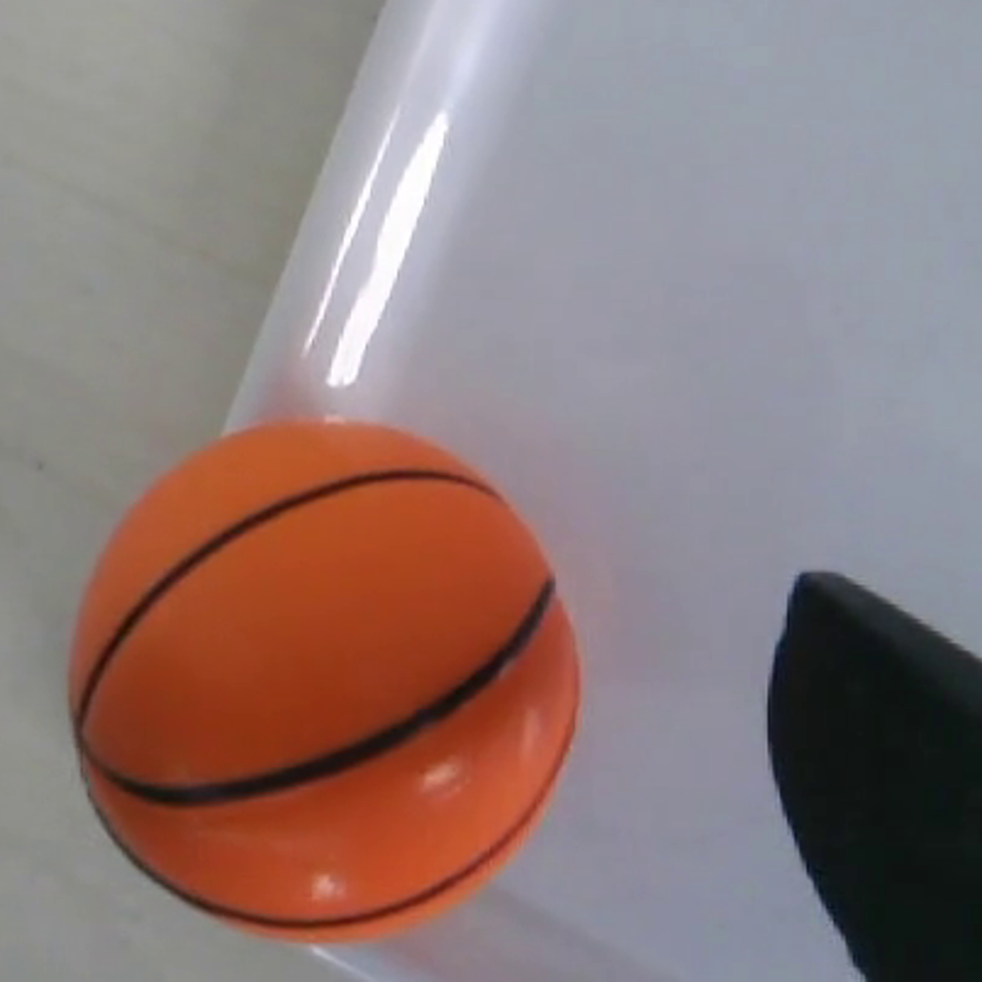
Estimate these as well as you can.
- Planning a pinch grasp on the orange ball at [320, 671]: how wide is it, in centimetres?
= 5.4
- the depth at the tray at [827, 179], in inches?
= 6.0
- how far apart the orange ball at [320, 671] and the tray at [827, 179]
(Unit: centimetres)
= 9.1
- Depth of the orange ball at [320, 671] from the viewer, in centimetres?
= 11.6
